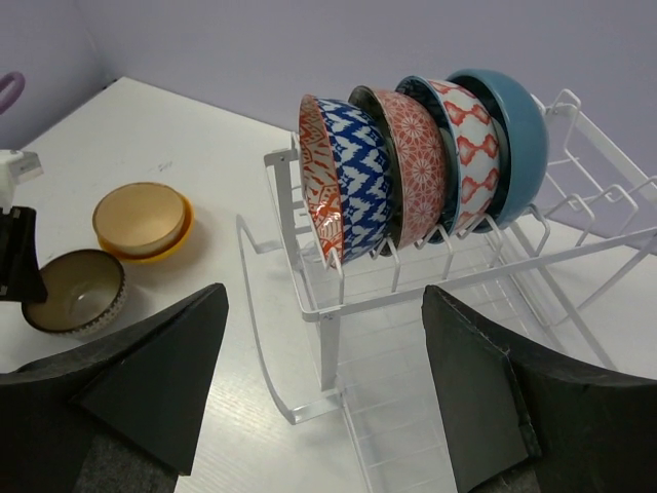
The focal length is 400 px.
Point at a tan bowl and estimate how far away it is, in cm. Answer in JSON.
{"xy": [138, 220], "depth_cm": 57.0}
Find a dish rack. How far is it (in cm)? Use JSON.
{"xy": [359, 307], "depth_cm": 26.8}
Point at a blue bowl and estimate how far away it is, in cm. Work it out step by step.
Location: (503, 97)
Opposite edges: (487, 70), (527, 206)
Size in the image = √((527 − 487)² + (206 − 70)²) = 142 px
Actual size ≈ 9.3 cm
Distance from the camera = focal length × actual size ÷ size in the image = 400 × 9.3 ÷ 142 = 26.2 cm
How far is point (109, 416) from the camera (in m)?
0.074
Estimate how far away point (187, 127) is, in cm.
73.2
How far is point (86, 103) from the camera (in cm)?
77.0
